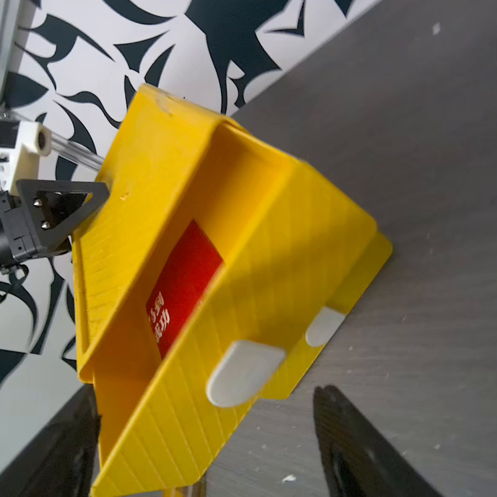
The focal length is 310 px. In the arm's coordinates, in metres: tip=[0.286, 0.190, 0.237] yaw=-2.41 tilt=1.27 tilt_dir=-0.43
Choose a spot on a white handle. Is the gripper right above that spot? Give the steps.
White handle: pixel (242, 370)
Going straight down, the gripper lands at: (483, 431)
Error right in the picture ≈ -0.034 m
Error up in the picture ≈ 0.018 m
Picture right, in the arm's axes = (cos(yaw), sin(yaw)) = (cos(-2.41), sin(-2.41)) = (-0.744, -0.668)
Picture up, in the arm's axes = (-sin(yaw), cos(yaw)) = (0.668, -0.744)
Move = error right × picture right + error up × picture up = -0.034 × (-0.744, -0.668) + 0.018 × (0.668, -0.744) = (0.037, 0.009) m
Goal = tip + move = (0.286, 0.190) + (0.037, 0.009) = (0.323, 0.199) m
Length of the move = √(0.037² + 0.009²) = 0.038 m
Lined up (within 0.02 m)? 0.038 ≥ 0.02, so no
